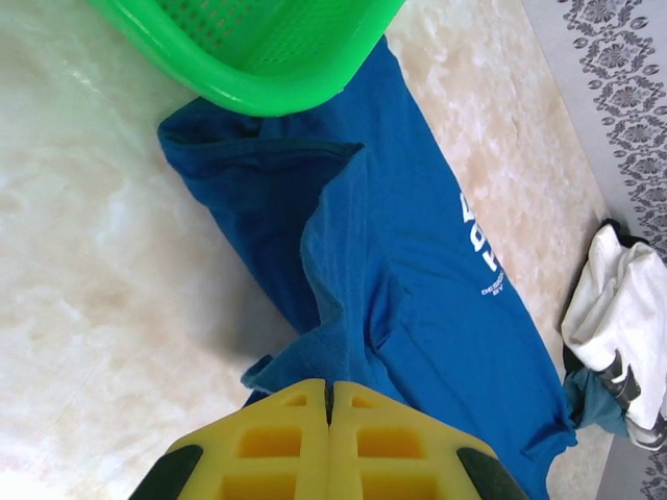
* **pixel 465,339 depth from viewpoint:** 420 mm
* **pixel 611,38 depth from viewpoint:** 453 mm
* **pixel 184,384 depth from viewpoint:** 259 mm
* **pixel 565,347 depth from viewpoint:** 578 mm
